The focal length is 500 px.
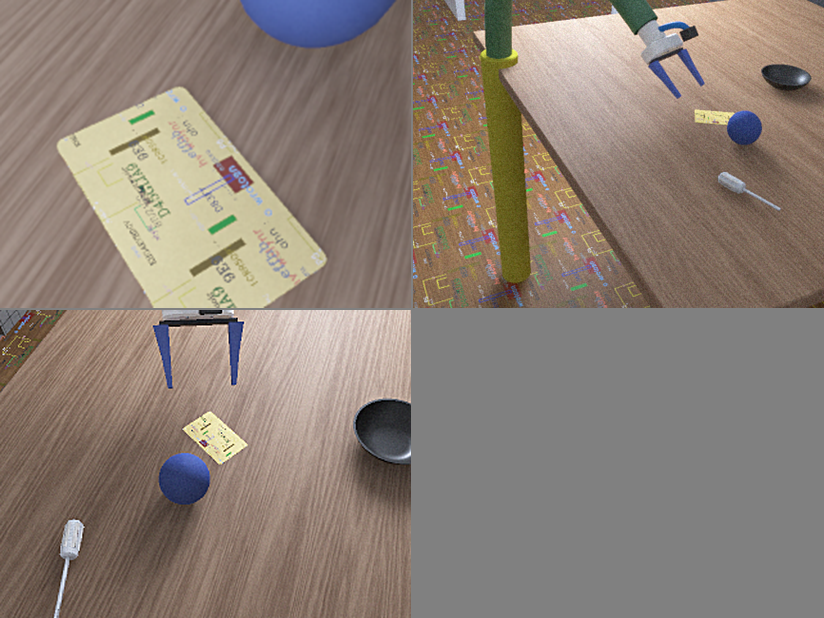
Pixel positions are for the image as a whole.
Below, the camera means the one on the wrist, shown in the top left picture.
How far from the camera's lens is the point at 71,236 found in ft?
0.519

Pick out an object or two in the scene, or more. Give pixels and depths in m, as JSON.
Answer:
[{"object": "card", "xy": [190, 217], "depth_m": 0.165}]

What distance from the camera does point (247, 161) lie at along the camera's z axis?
180mm

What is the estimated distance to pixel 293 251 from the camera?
0.527 feet

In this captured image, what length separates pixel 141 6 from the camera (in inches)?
8.76

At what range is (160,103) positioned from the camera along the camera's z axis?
0.626 feet

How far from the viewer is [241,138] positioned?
7.30 inches
